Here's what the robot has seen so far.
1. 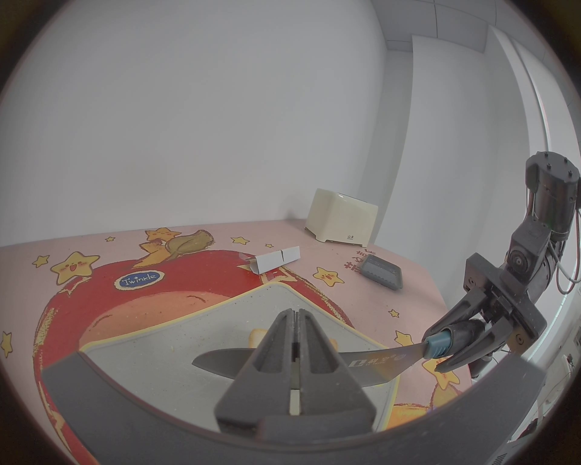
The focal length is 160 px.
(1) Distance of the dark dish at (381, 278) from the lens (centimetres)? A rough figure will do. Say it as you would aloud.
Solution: Thirty-two centimetres.
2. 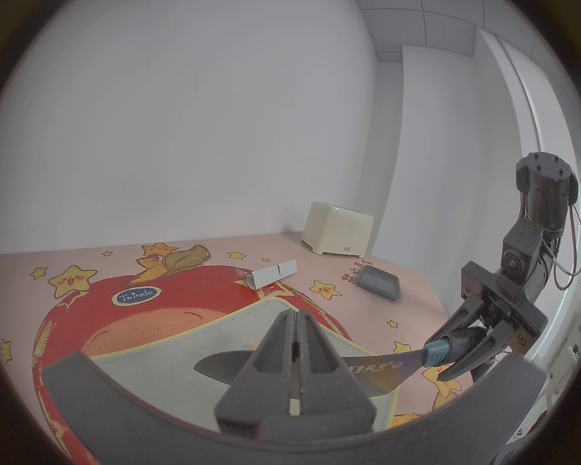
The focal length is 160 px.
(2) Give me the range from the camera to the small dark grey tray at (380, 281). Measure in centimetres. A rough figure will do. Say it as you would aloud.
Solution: Thirty-six centimetres.
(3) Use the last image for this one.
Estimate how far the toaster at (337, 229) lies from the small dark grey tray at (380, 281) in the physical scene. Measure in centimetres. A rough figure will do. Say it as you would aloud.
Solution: Twenty centimetres.
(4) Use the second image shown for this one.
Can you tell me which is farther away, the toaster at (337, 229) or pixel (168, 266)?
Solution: The toaster at (337, 229).
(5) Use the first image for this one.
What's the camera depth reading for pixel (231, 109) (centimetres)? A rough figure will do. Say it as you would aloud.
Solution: Thirty-one centimetres.
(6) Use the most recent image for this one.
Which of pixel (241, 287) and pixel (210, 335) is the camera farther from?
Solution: Pixel (241, 287).
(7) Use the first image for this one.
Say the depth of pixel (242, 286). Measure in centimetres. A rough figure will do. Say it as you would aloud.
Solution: Twenty centimetres.
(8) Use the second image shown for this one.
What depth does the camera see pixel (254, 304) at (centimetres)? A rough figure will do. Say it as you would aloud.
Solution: Twenty centimetres.
